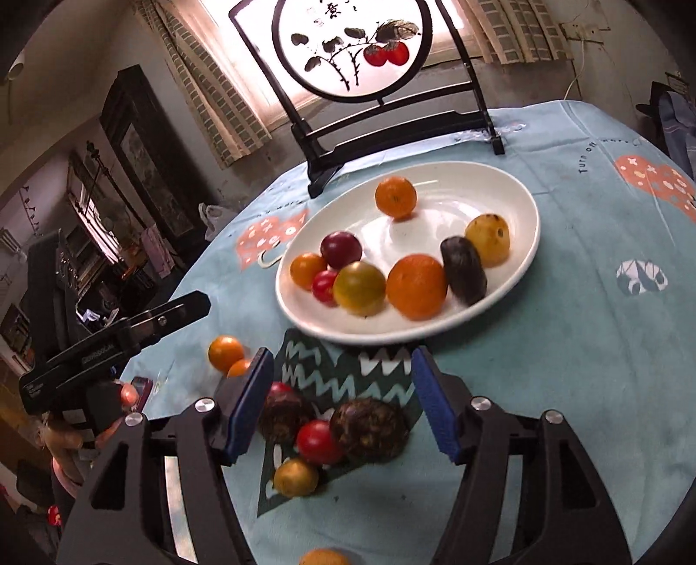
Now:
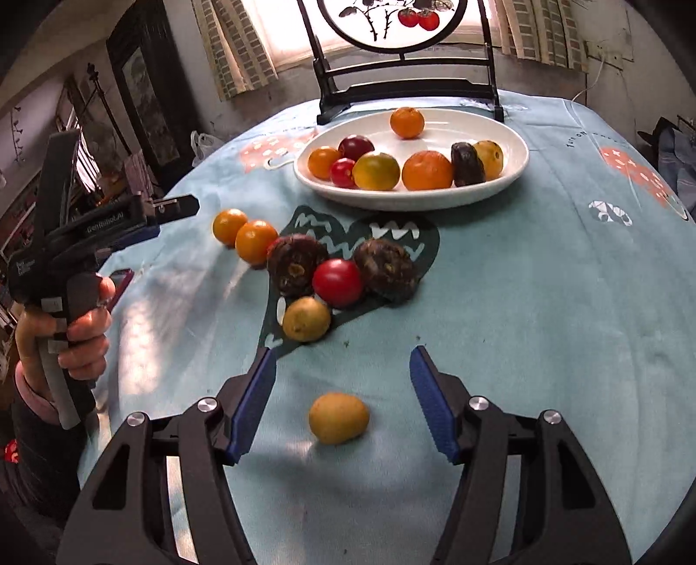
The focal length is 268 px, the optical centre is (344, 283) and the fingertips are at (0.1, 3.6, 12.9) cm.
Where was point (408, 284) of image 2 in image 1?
[390, 450]
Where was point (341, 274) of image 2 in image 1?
[321, 440]
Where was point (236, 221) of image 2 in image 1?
[229, 352]
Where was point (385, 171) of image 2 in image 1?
[367, 289]
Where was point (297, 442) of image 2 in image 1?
out of view
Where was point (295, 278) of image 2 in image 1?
[282, 435]
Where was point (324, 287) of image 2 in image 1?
[307, 451]
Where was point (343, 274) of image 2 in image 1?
[323, 440]
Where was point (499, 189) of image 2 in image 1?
[504, 292]
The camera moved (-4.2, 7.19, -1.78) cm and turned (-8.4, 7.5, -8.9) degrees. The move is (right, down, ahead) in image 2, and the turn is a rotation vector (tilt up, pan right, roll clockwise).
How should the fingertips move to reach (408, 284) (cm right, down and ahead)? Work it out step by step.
In image 1: (390, 450)
Lens distortion: too large to triangulate
Depth ~ 15.2 cm
Right of the camera = (x - centre x) * depth / focal length = (408 - 344) * 15.2 / 268 = 3.6 cm
Down from the camera = (y - centre y) * depth / focal length = (284 - 283) * 15.2 / 268 = 0.1 cm
From the fingertips = (right, down, depth) - fingertips = (3.6, 0.1, 15.2) - (0.1, 3.6, 12.9) = (3.5, -3.5, 2.3) cm
Between the fingers? no
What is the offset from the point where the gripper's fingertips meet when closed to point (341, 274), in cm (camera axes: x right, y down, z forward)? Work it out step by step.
In image 1: (321, 440)
Lens distortion: too large to triangulate
Depth ~ 16.0 cm
Right of the camera = (x - centre x) * depth / focal length = (341 - 344) * 16.0 / 268 = -0.2 cm
Down from the camera = (y - centre y) * depth / focal length = (274 - 283) * 16.0 / 268 = -0.5 cm
From the fingertips = (right, down, depth) - fingertips = (-0.2, -0.5, 16.0) - (0.1, 3.6, 12.9) = (-0.3, -4.1, 3.1) cm
Between the fingers? no
